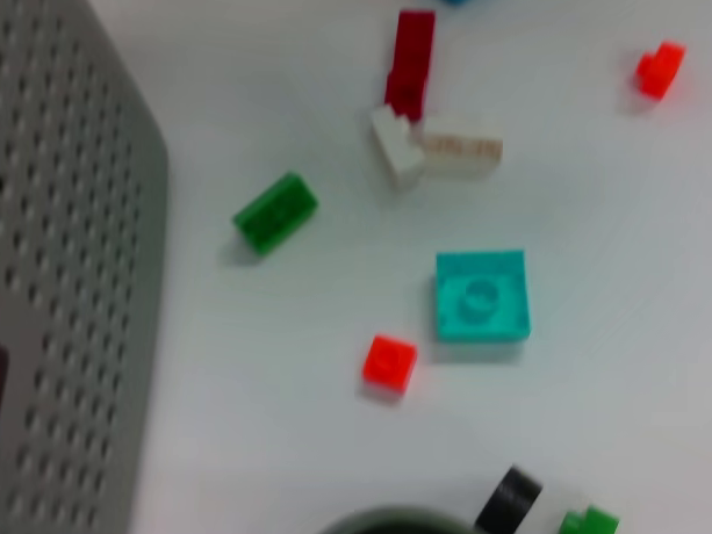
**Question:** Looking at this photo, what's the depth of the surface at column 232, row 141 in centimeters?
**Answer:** ~30.8 cm

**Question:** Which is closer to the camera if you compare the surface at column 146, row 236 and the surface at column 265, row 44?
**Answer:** the surface at column 146, row 236

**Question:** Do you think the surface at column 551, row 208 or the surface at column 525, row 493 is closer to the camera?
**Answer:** the surface at column 525, row 493

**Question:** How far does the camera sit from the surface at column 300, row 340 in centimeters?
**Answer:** ~26.6 cm

